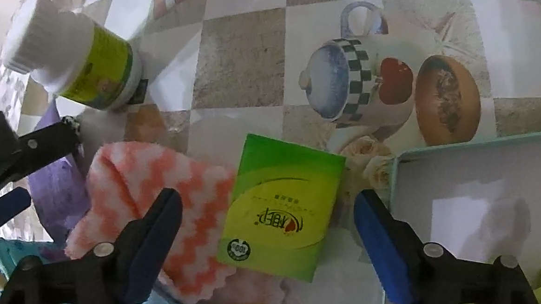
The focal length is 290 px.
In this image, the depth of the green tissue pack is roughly 4.9 in.
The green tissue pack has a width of 1.8 in.
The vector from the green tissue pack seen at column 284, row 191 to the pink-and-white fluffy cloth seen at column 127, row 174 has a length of 3.4 in.
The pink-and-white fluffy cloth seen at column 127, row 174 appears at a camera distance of 5.5 in.
